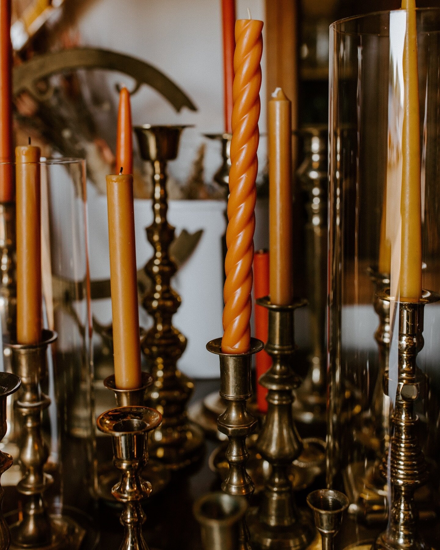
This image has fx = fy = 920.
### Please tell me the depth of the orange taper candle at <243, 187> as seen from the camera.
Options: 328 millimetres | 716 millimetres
716 millimetres

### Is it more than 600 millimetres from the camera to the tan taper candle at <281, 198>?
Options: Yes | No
Yes

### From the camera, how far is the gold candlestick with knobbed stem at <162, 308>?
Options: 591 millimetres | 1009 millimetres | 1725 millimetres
1009 millimetres

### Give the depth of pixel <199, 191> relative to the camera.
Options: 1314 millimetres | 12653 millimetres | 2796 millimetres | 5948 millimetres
1314 millimetres

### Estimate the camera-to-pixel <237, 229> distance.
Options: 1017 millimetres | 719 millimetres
719 millimetres

